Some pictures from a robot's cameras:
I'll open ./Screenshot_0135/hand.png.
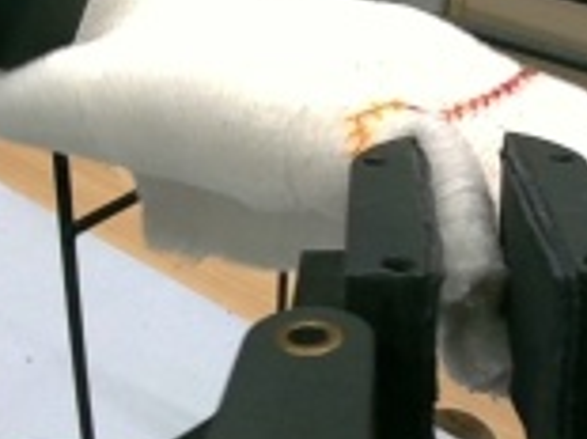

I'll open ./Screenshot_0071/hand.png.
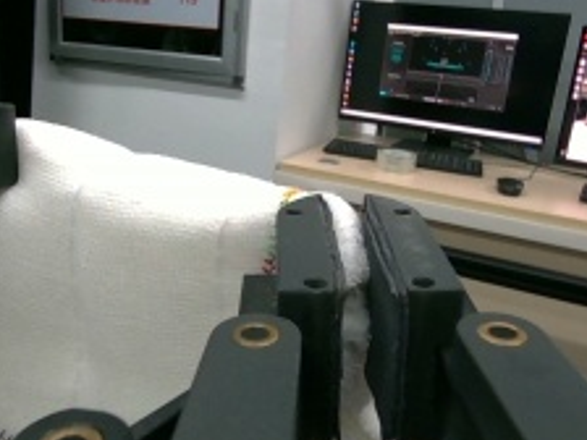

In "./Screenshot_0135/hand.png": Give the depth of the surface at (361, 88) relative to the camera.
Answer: 11 cm
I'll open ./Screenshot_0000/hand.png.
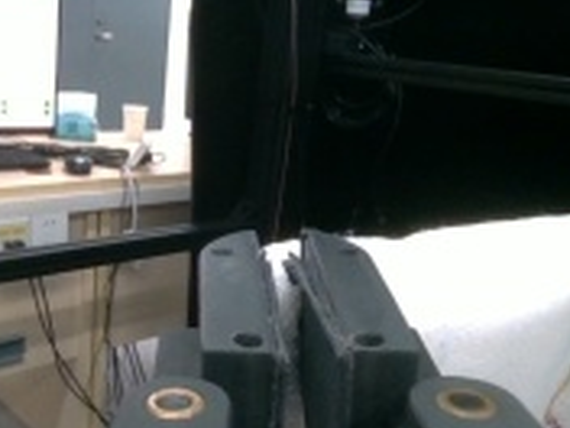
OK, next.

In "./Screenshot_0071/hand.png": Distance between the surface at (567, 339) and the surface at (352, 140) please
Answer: 83 cm
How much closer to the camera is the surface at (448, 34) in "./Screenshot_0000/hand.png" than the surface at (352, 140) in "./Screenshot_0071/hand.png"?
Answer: 52 cm
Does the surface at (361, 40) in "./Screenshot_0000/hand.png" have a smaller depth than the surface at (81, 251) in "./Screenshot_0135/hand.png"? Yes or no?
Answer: no
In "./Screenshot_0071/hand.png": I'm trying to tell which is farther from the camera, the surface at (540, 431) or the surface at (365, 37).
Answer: the surface at (365, 37)
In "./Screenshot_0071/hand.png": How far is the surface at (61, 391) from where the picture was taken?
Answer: 17 cm
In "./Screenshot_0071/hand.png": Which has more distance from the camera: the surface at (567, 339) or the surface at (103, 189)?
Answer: the surface at (567, 339)
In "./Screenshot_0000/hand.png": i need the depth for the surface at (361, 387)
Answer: 7 cm
